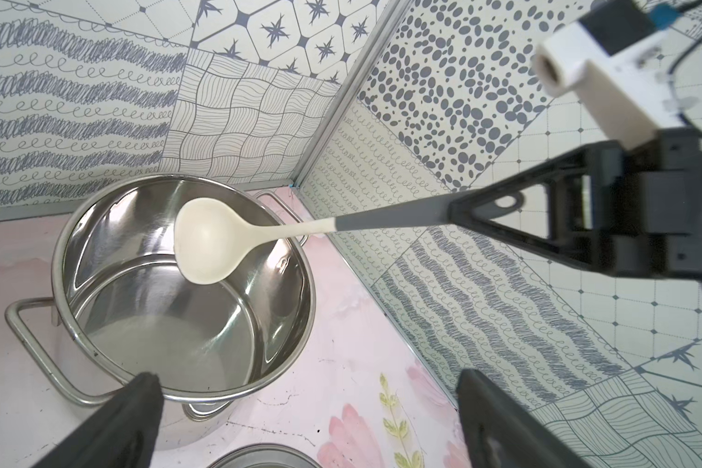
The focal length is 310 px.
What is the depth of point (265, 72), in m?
0.570
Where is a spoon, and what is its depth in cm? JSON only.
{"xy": [214, 238], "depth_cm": 29.9}
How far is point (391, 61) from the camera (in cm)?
68.1
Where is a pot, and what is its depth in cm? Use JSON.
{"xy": [220, 336], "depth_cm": 46.2}
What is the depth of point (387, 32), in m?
0.667
